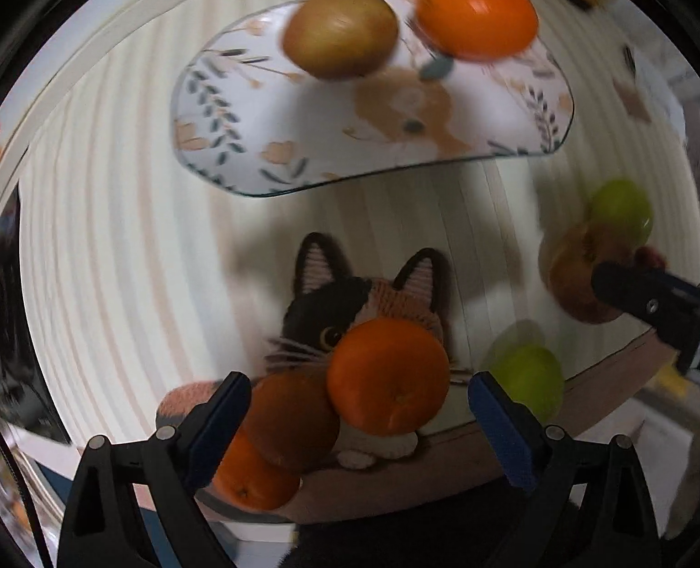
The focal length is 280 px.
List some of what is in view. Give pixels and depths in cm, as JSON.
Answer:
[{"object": "calico cat-shaped knitted mat", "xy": [337, 298], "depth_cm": 16.4}, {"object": "round orange tangerine", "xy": [388, 386], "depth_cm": 11.9}, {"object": "duller brownish-orange fruit", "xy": [290, 419], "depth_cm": 12.4}]

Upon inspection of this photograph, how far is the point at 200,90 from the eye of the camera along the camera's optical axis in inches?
5.31

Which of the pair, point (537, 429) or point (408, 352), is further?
point (408, 352)

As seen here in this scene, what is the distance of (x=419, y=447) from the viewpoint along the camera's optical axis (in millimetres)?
171

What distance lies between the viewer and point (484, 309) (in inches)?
6.38

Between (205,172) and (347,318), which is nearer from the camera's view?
(205,172)

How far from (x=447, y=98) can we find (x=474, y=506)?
312mm

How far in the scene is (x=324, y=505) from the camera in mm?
178

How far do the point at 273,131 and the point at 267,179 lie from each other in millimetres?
38

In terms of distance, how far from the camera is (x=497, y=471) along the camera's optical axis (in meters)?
0.174

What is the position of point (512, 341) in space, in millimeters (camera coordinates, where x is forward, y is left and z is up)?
(163, -109, -38)

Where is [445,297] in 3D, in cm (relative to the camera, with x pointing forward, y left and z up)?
(16.2, -5.7, -0.8)

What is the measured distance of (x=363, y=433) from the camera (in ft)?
0.559

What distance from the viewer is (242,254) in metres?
0.163

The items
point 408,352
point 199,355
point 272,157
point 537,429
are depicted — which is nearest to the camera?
point 537,429

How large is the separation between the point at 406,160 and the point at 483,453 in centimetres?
21.3

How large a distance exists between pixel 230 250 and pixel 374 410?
0.409 ft

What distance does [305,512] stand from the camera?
0.588ft
